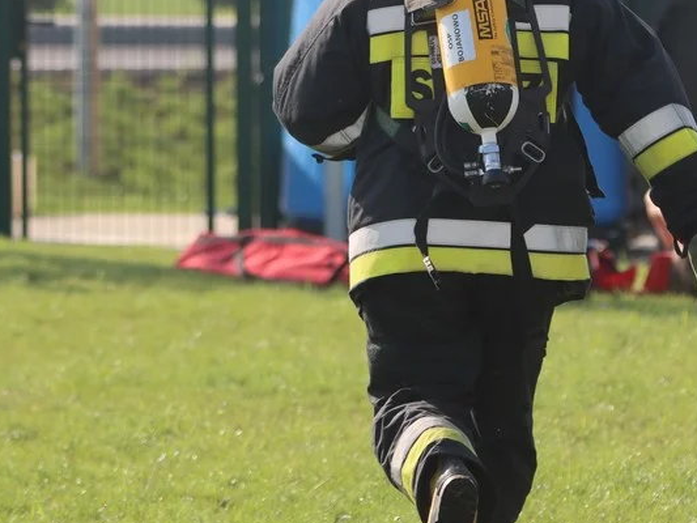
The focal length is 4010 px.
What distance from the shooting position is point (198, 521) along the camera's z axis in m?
11.0

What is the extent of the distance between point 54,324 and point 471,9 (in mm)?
9388

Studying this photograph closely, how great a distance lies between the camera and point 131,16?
30.9 metres

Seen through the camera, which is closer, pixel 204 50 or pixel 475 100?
pixel 475 100

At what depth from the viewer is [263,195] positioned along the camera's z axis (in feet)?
81.6

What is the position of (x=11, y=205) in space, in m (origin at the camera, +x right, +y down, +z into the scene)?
(-2.14, -0.35, 25.39)

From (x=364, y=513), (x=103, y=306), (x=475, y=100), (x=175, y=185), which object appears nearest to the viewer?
(x=475, y=100)

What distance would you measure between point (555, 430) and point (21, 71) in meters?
12.3

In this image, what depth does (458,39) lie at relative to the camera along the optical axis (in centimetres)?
852

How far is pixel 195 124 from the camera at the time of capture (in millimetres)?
32206

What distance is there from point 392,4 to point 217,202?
2248 cm

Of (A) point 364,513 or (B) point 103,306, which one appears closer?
(A) point 364,513

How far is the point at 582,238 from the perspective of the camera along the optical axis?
914cm

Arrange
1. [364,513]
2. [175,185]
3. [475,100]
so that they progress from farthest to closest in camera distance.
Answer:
[175,185] > [364,513] > [475,100]

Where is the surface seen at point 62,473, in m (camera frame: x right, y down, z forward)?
(-0.87, 0.64, 12.17)

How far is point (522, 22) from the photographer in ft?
29.1

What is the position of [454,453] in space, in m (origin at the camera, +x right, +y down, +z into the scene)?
(0.22, 0.40, 8.37)

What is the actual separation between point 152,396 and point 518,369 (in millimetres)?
5345

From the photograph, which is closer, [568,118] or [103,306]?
[568,118]

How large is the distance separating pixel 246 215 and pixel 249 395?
32.1 feet

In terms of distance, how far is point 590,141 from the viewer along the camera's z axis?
76.6 ft

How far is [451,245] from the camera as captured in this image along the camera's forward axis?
888 cm

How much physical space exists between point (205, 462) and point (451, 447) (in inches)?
160
